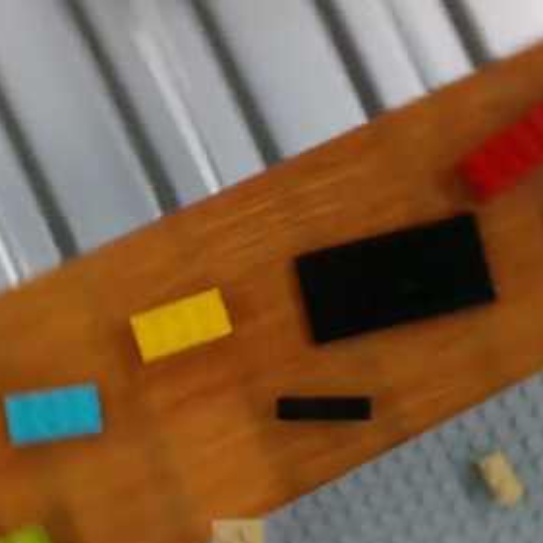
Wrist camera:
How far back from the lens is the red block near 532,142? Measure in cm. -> Approximately 29.1 centimetres
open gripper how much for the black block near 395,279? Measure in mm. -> Approximately 31 millimetres
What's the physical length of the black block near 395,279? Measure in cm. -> Approximately 6.3 centimetres
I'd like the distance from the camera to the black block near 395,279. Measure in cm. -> Approximately 30.0 centimetres
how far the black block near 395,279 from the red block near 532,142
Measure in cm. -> Approximately 6.3 centimetres
